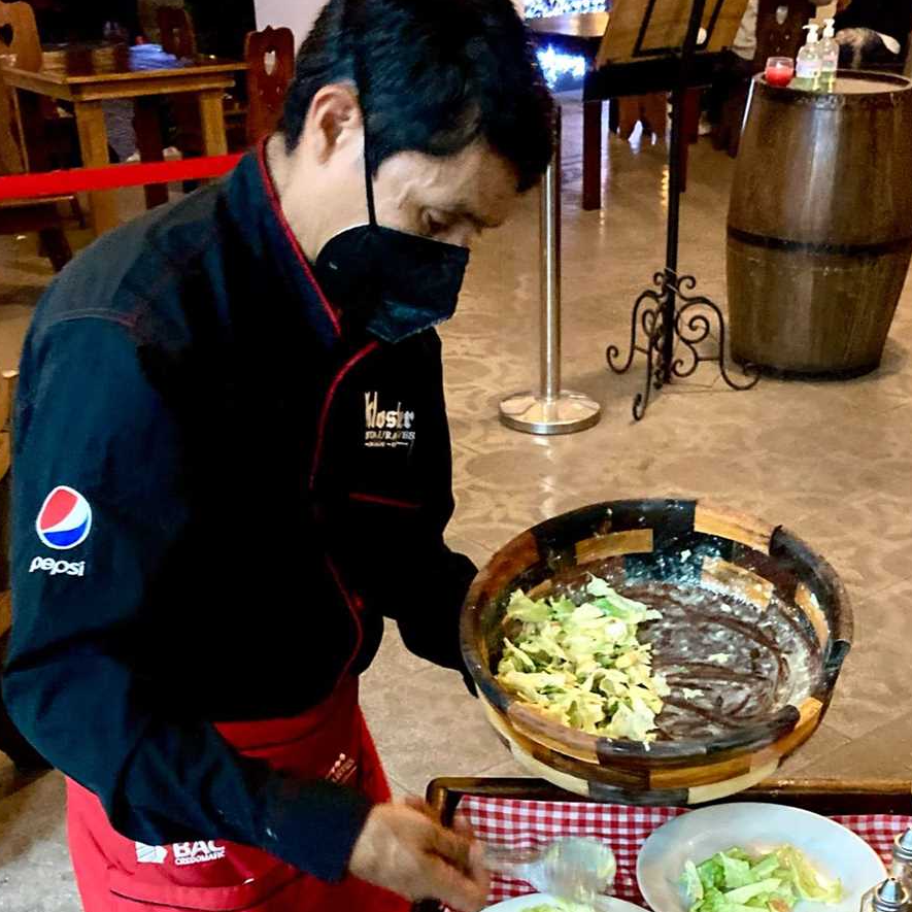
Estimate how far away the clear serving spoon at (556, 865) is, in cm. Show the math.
Opposite edges: (481, 858), (615, 873)
True size across the line of sight ≈ 14.8 cm
Size in pixels = sqrt((615 - 481)^2 + (873 - 858)^2) = 135 px
Focal length ≈ 1310 px
Depth = focal length * true size / size in pixels = 1310 * 14.8 / 135 = 143.6 cm
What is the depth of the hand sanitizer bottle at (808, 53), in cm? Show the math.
Opposite edges: (812, 20), (812, 87)
True size across the line of sight ≈ 23.2 cm
Size in pixels = 87 - 20 = 67 px
Depth = focal length * true size / size in pixels = 1310 * 23.2 / 67 = 453.6 cm
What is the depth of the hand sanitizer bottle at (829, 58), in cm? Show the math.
Opposite edges: (830, 17), (826, 88)
True size across the line of sight ≈ 24.7 cm
Size in pixels = sqrt((830 - 826)^2 + (88 - 17)^2) = 71 px
Depth = focal length * true size / size in pixels = 1310 * 24.7 / 71 = 455.7 cm
